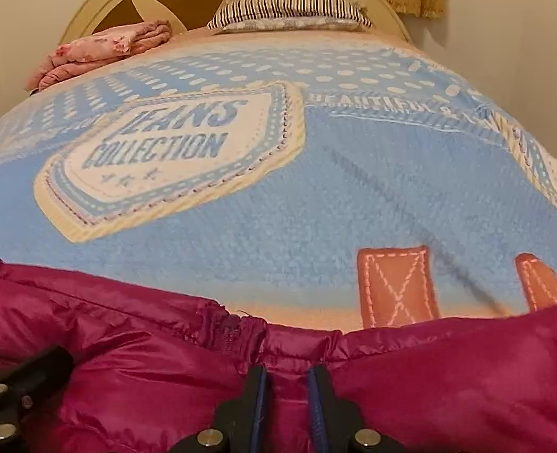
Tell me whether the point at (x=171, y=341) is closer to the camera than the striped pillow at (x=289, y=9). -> Yes.
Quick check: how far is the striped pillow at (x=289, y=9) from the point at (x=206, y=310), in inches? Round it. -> 50 in.
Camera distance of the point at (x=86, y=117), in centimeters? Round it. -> 48 cm.
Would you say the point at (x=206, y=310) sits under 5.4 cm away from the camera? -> No.
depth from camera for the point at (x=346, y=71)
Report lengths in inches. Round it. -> 21 in.
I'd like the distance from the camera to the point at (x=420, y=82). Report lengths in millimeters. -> 500 mm.
